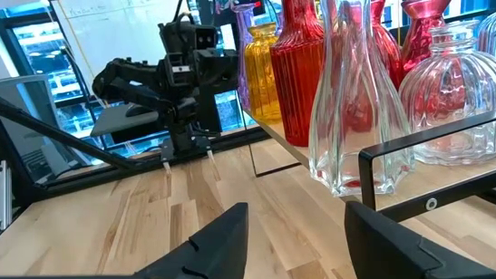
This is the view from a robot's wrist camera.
Operator: How far laterally do the gripper fingers have to travel to be aligned with the black metal frame rail at 475,186 in cm? Reply in plain English.
Robot: To line the gripper up with the black metal frame rail at 475,186, it needs to move 10.7 cm to the right.
Operator: How much lateral travel brings the tool tip in line with the yellow vase at 266,111 in cm? Reply in plain English.
Robot: Seen from the wrist camera, the yellow vase at 266,111 is offset from the fingertips by 1.6 cm to the left.
Operator: How far is the red vase at 297,46 in front of your fingers, counting only the gripper's forward direction in cm? Reply in plain English.
Robot: Measured along the approach axis, the fingertips are short of the red vase at 297,46 by 15.5 cm.
Operator: After a 10 cm push forward along its pointing axis, is the end effector still shy of the black metal frame rail at 475,186? (yes/no)
Robot: No.
Operator: Is the arm lined up on the red vase at 297,46, give or take 3.5 cm? (yes/no)
Robot: No.
Operator: how much further does the gripper need to advance to be level with the yellow vase at 266,111
(in cm) Reply in plain English.
Robot: Depth-wise, along the approach, the yellow vase at 266,111 lies in front of the fingers by 26.9 cm.
